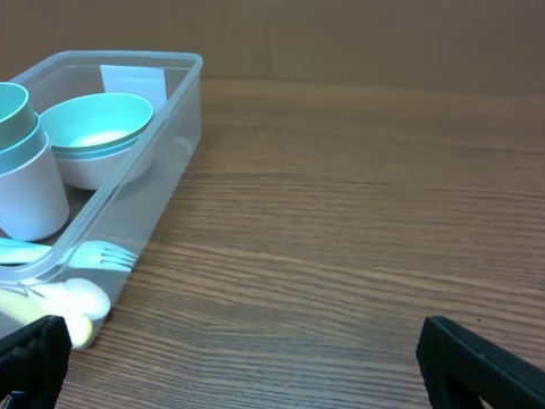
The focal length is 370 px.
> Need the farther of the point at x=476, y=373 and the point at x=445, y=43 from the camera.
That would be the point at x=445, y=43.
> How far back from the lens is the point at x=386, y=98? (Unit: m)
Estimated at 0.550 metres.
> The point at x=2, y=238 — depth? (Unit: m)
I'd estimate 0.305 metres.
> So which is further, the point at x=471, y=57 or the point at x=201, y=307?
The point at x=471, y=57 is deeper.
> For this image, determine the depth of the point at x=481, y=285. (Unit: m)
It's 0.296 metres away.
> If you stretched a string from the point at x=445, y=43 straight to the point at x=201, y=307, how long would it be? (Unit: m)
About 0.500 metres.
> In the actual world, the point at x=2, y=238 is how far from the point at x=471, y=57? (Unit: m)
They're about 0.621 metres apart.
